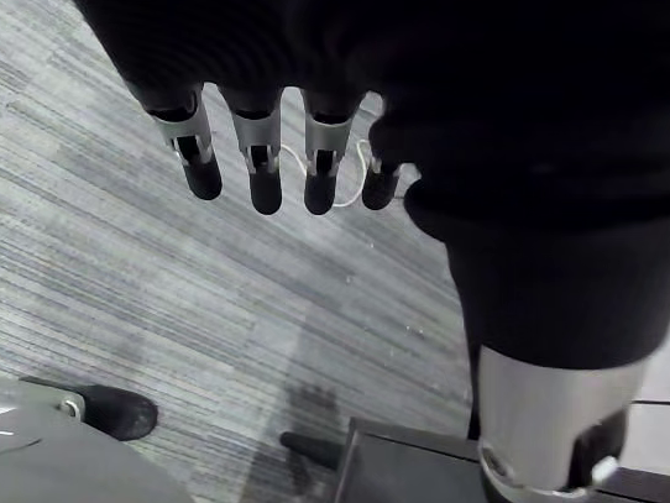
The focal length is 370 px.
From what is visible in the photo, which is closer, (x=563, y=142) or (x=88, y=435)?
(x=563, y=142)

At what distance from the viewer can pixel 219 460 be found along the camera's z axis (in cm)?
56.7

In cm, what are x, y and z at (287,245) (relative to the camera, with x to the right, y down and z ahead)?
(-8.6, -1.1, 68.1)

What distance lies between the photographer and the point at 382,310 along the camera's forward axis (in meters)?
0.745

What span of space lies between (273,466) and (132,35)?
2.173 ft

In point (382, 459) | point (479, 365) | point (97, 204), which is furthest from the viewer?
point (97, 204)

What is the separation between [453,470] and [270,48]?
1.199 ft

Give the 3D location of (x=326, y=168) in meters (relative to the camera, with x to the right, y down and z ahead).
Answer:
(-0.003, -0.033, 0.148)

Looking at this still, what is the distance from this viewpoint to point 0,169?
51.7 centimetres

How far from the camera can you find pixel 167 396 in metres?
0.552

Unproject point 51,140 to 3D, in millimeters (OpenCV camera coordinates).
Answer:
(-412, -161, 550)

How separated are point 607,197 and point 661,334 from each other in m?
0.031

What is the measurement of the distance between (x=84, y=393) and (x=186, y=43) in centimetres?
57.9

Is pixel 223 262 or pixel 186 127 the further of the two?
pixel 223 262

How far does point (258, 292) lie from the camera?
2.108 feet

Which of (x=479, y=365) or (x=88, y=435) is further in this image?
(x=88, y=435)

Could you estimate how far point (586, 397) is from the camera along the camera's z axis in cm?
6.7

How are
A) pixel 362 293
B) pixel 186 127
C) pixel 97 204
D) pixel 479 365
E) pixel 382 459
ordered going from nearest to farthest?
pixel 479 365 < pixel 186 127 < pixel 382 459 < pixel 97 204 < pixel 362 293

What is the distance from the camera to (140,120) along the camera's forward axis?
61.0cm

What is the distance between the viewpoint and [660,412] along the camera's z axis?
22.67 inches

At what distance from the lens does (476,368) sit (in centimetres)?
7.9

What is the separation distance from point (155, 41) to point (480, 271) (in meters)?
0.070

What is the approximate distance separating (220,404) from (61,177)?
41.1cm
